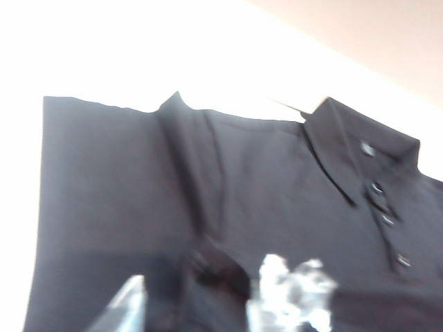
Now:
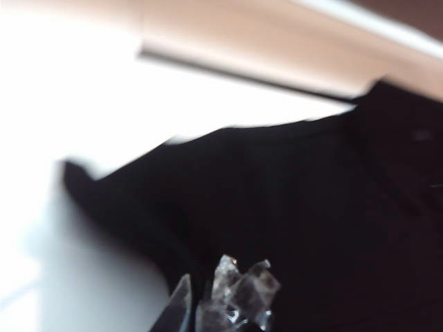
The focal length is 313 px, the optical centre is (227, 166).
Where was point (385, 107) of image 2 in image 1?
[353, 129]
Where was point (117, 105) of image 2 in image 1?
[141, 79]
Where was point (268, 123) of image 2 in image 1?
[251, 117]
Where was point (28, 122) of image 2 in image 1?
[81, 74]
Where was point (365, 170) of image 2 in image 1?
[323, 167]
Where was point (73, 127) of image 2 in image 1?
[110, 85]
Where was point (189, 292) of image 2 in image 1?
on the gripper
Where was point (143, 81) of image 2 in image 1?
[163, 69]
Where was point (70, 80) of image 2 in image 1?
[114, 57]
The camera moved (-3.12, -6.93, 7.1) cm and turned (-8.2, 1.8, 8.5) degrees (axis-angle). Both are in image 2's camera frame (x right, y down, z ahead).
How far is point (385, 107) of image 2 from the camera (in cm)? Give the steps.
Match in image 1: (353, 129)
Lens distortion: small
With the camera's turn undone = (353, 129) rotated by (8.2, -1.8, -8.5) degrees = (335, 65)
Disparity in x = 335 - 385 = -50 px
Pixels from centre = 335 - 227 = 108 px
Depth = (focal length * move right - pixels from centre * move ahead) / disparity = (313 * (-3.12) - 108 * 7.1) / (-50) = (-976.56 - 766.8) / (-50) = -1743.36 / (-50) = 34.9 cm
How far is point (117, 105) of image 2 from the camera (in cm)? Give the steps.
Match in image 1: (141, 79)
Lens distortion: small
With the camera's turn undone = (141, 79) rotated by (8.2, -1.8, -8.5) degrees = (110, 43)
Disparity in y = 43 - 105 = -62 px
Pixels from centre = 43 - 166 = -123 px
Depth = (focal length * move down - pixels from centre * move ahead) / disparity = (313 * (-6.93) - (-123) * 7.1) / (-62) = (-2169.09 - (-873.3)) / (-62) = -1295.79 / (-62) = 20.9 cm
